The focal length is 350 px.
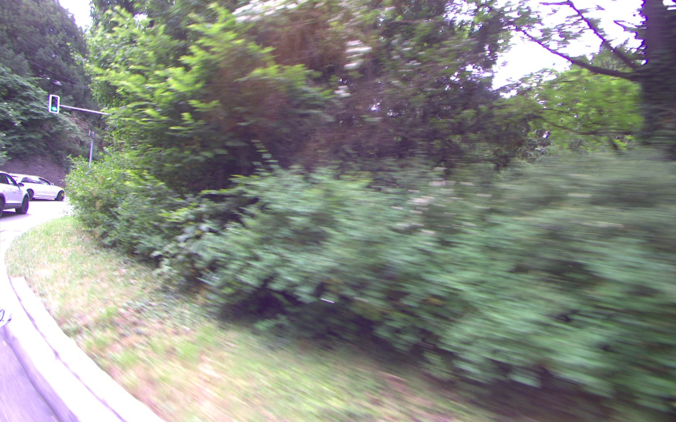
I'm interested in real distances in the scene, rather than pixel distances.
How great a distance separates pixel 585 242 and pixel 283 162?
421 cm

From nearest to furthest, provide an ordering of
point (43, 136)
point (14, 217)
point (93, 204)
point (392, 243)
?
point (392, 243), point (93, 204), point (14, 217), point (43, 136)

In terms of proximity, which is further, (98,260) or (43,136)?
(43,136)

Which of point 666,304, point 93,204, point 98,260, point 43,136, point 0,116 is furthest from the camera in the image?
point 43,136

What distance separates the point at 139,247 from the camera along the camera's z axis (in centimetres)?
601

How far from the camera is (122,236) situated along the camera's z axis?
5584mm

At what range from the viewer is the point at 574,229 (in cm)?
244

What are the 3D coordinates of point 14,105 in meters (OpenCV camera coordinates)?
(-26.53, -9.05, 28.38)

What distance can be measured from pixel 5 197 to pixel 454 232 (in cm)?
1500

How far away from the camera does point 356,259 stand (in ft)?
9.15

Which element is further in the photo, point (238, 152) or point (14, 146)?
point (14, 146)

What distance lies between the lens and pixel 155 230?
553 centimetres

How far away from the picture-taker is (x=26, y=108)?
93.3ft

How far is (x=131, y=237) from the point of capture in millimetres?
5731

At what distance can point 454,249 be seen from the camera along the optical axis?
3.49 m

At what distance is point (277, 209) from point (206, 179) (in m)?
3.76

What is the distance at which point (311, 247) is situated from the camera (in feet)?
11.0

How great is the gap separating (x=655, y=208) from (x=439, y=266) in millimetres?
1635

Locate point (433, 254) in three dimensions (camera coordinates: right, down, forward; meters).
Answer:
(0.84, 0.29, 3.11)

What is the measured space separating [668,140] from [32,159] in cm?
4073

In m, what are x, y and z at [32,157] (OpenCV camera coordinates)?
(-27.00, -5.38, 30.58)

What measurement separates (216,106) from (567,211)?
392 cm

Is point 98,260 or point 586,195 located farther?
point 98,260
